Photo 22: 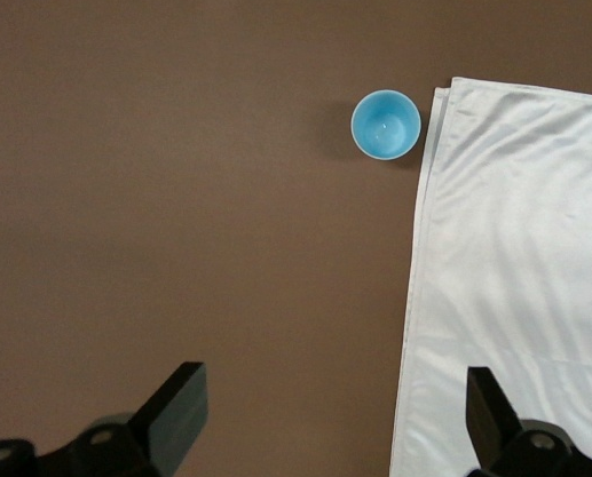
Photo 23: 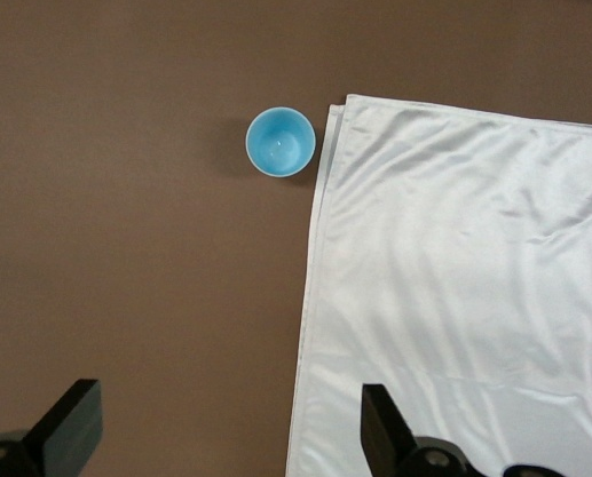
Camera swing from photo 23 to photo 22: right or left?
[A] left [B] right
A
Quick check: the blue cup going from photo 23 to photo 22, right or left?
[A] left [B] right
B
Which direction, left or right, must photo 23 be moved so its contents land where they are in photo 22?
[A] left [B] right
B
